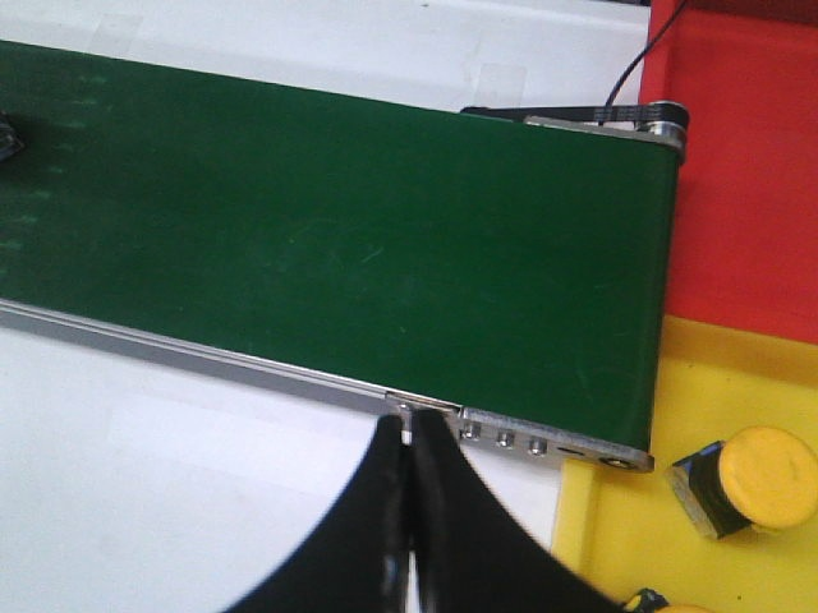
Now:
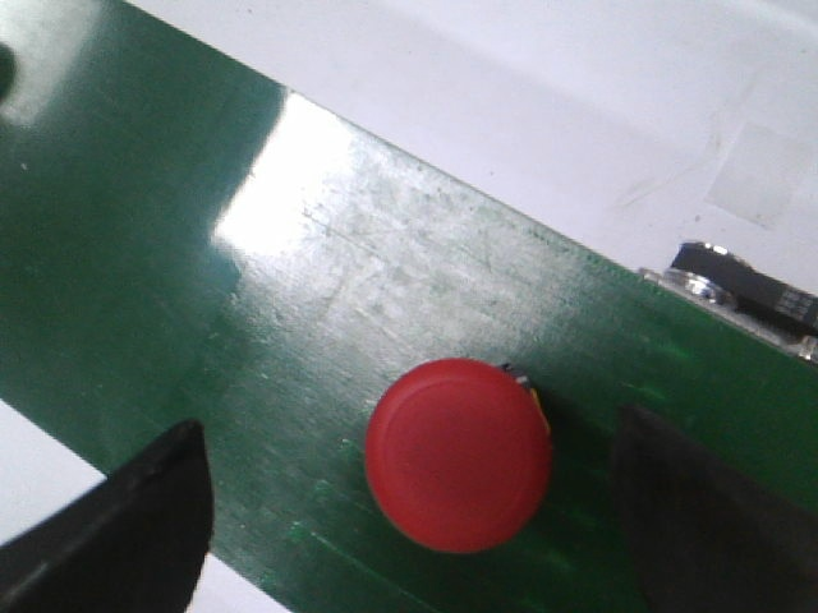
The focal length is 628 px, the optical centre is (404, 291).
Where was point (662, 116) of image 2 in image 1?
[432, 72]
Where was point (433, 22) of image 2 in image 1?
[271, 54]
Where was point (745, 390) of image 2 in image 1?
[501, 148]
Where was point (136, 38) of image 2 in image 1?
[69, 67]
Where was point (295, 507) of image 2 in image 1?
[245, 298]
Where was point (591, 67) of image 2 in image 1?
[380, 56]
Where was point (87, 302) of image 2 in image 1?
[63, 223]
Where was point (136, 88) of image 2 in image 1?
[74, 94]
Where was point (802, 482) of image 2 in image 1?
[547, 183]
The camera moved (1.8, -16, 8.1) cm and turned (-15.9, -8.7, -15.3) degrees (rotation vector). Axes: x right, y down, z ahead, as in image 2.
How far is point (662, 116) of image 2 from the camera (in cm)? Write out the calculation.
Same point in image 1: (432, 72)
Lens distortion: small
With the camera's turn undone = (432, 72) rotated by (15.9, 8.7, 15.3) degrees = (634, -126)
Parallax in y = -126 − 116 = -242 px
Pixels from centre = -126 − 291 = -417 px
Depth = (focal length × move down − pixels from centre × move ahead) ÷ parallax = (628 × (-16) − (-417) × 8.1) ÷ (-242) = (-10048 − (-3377.7)) ÷ (-242) = -6670.3 ÷ (-242) = 27.6 cm
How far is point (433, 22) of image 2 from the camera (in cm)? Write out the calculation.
Same point in image 1: (271, 54)
Lens distortion: small
With the camera's turn undone = (271, 54) rotated by (15.9, 8.7, 15.3) degrees = (456, -187)
Parallax in y = -187 − 22 = -209 px
Pixels from centre = -187 − 291 = -478 px
Depth = (focal length × move down − pixels from centre × move ahead) ÷ parallax = (628 × (-16) − (-478) × 8.1) ÷ (-209) = (-10048 − (-3871.8)) ÷ (-209) = -6176.2 ÷ (-209) = 29.6 cm
